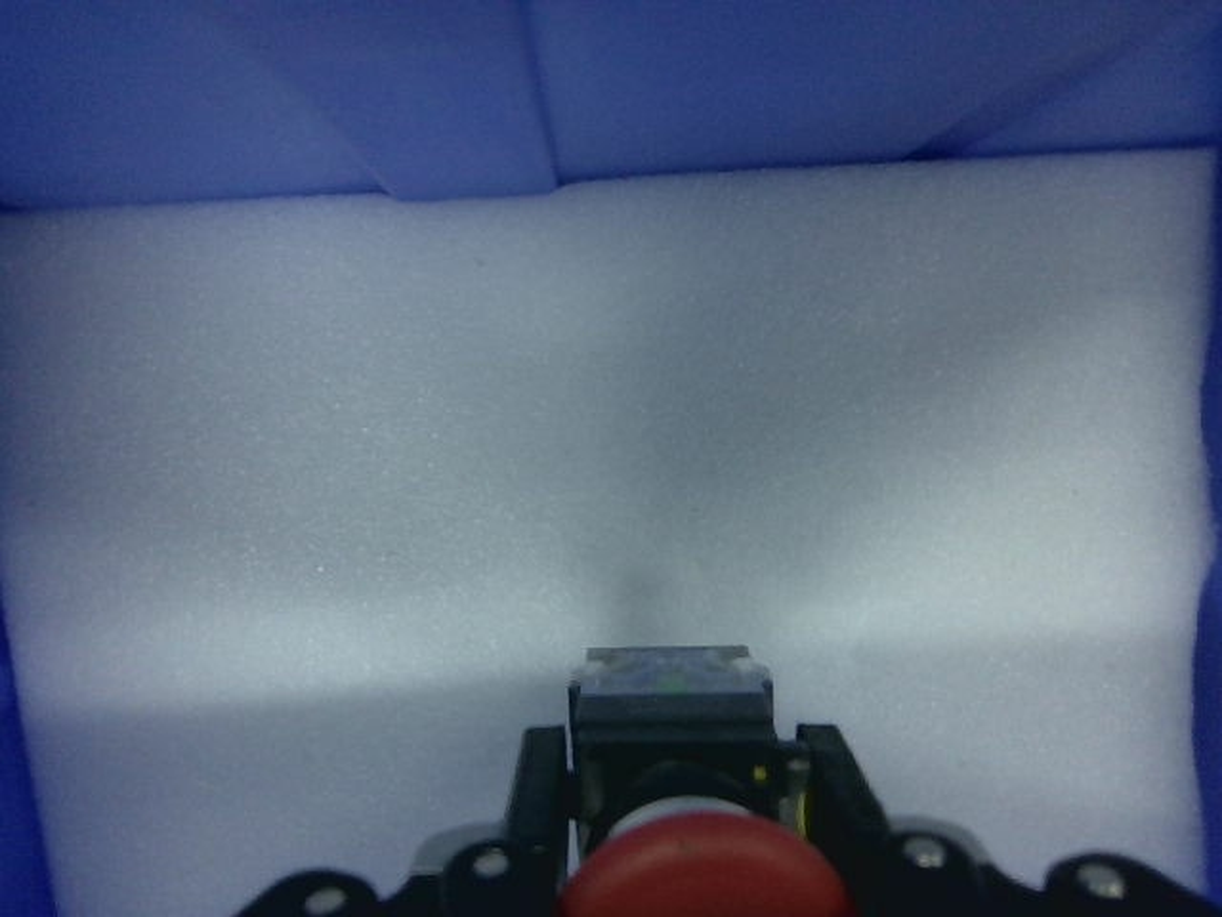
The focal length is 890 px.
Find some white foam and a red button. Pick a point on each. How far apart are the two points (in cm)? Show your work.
White foam: at (354, 459), depth ≈ 18.8 cm
Red button: at (707, 864), depth ≈ 10.7 cm
Offset in the image plane ≈ 8.3 cm
Depth offset = 18.8 - 10.7 = 8.1 cm
Total distance = √(offset in the image plane² + depth offset²) = √(8.3² + 8.1²) = 11.6 cm
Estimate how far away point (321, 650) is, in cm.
19.3
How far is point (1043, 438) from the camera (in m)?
0.193
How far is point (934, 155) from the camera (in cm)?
18.2
